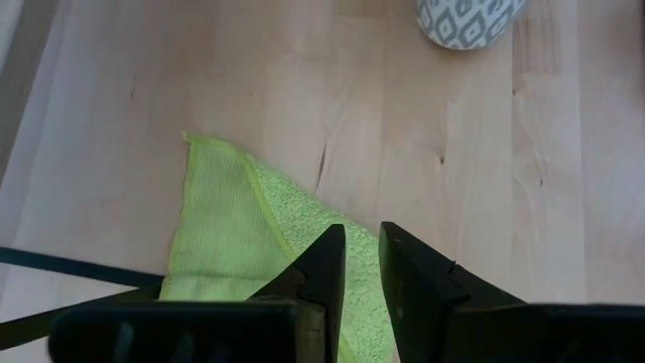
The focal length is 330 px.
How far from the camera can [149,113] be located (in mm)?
263

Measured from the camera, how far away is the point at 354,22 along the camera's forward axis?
0.856 feet

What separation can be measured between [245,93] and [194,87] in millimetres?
44

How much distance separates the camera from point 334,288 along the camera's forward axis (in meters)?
0.070

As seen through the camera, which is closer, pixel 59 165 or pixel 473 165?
pixel 473 165

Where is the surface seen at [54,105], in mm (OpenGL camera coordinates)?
(-228, 67, -272)

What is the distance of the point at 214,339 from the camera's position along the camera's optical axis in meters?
0.035

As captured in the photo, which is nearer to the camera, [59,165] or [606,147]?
[606,147]

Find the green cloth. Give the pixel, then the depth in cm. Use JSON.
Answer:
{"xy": [227, 232], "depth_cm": 23.8}

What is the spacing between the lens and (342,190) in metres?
0.239

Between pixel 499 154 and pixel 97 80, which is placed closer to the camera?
pixel 499 154

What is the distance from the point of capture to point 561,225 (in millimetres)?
222

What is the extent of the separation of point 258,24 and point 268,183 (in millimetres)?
137

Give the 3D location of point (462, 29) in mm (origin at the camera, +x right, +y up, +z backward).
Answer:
(93, 105, -219)

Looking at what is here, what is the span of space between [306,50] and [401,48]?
0.075m

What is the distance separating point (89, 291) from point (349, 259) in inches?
7.83

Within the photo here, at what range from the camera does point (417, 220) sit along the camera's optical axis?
231mm

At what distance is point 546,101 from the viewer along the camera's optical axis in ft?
0.778
